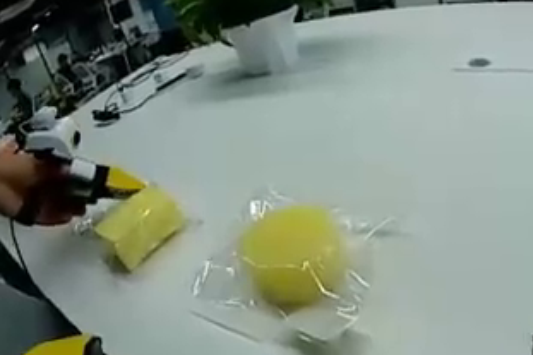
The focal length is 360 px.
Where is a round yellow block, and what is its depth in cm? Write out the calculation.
Pixel: (290, 249)
Edges: (252, 276), (340, 233)
Size in pixels = √((340 − 252)² + (276 − 233)²) = 98 px
Actual size ≈ 7.2 cm
Distance from the camera = focal length × actual size ÷ size in pixels = 360 × 7.2 ÷ 98 = 26.4 cm
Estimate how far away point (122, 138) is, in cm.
74.6
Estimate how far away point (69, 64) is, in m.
4.836
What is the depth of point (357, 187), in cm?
36.0
